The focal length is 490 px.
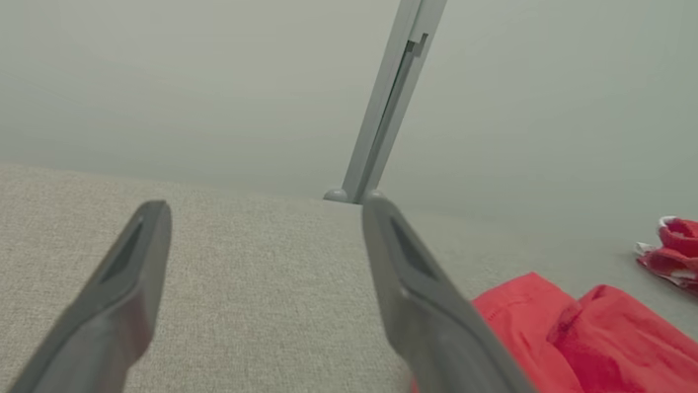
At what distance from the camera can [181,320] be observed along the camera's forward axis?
0.27 meters

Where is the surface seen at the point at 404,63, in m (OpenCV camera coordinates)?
(0.081, -0.195, 0.729)

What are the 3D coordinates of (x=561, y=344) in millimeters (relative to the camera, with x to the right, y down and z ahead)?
(120, 84, 309)

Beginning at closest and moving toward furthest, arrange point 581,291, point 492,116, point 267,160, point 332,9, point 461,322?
1. point 461,322
2. point 581,291
3. point 332,9
4. point 267,160
5. point 492,116

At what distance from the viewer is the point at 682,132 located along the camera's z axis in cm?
92.4

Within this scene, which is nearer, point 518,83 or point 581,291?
point 581,291

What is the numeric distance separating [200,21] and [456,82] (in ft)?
1.29

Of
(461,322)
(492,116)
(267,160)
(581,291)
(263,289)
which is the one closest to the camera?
(461,322)

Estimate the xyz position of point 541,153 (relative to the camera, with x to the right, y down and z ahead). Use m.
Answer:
(0.318, -0.073, 0.874)

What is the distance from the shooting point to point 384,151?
0.80 meters

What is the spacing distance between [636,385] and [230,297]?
0.22 m

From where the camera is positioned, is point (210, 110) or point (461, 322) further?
point (210, 110)

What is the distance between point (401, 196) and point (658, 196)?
0.50 meters

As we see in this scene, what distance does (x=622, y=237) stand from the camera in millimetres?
1025

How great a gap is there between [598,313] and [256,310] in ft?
0.69

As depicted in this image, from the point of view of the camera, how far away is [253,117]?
0.69m

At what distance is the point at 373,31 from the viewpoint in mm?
678

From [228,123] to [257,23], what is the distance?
15.0 cm

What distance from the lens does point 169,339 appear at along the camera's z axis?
25.6 cm

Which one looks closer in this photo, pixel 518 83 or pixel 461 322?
pixel 461 322

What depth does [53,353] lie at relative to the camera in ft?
0.22

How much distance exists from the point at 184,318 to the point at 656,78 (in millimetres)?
865

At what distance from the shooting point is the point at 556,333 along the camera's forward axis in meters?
0.31
